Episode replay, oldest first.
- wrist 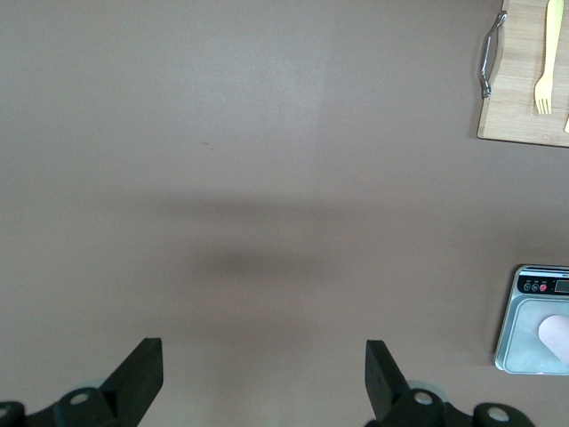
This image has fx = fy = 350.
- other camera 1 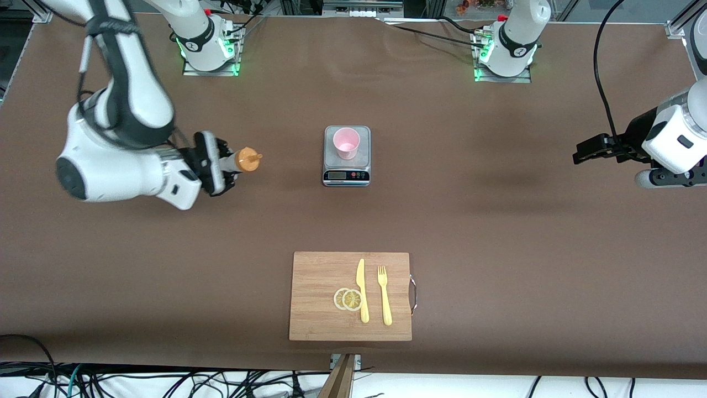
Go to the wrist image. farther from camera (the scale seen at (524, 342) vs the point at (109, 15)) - the scale seen at (524, 342)
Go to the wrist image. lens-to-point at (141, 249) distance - 535 mm
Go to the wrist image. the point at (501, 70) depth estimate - 508 mm
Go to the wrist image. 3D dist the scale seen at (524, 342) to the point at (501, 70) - 455 mm
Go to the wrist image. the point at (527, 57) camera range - 505 mm
